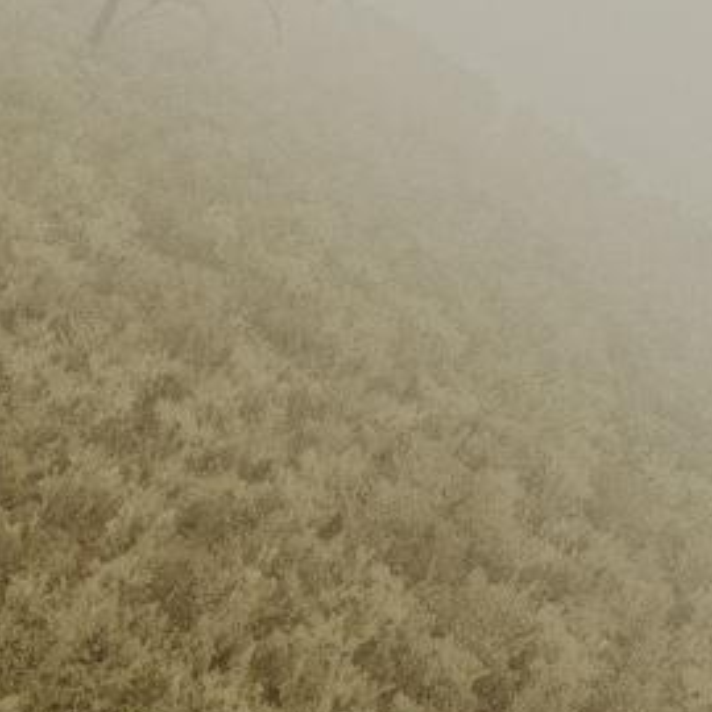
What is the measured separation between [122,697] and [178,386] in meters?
3.03

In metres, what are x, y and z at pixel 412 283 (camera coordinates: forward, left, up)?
(12.10, -0.85, 1.09)

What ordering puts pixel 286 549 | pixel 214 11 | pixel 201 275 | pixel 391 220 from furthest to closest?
1. pixel 214 11
2. pixel 391 220
3. pixel 201 275
4. pixel 286 549

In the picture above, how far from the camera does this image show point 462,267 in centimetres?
1368

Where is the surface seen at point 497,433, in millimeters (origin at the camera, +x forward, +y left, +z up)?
(9704, -1632, -819)

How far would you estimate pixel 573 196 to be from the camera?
25138 mm

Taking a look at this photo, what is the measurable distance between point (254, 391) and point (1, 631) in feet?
11.3

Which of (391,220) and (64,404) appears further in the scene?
(391,220)

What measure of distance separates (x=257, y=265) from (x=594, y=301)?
8.02 m

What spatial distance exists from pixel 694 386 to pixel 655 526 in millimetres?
6069

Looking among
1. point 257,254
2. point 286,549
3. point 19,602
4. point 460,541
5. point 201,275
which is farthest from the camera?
point 257,254

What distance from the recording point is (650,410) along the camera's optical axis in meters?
11.7

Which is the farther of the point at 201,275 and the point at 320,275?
the point at 320,275

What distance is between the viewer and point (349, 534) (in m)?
6.88

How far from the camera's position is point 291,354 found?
8726mm

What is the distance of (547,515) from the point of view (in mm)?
8943

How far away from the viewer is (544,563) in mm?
7833

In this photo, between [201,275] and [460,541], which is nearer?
[460,541]

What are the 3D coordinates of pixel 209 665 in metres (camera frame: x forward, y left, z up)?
(5.65, 0.83, -1.79)

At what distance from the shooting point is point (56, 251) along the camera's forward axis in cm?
737

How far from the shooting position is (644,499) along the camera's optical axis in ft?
31.6

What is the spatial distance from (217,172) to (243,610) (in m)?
6.36
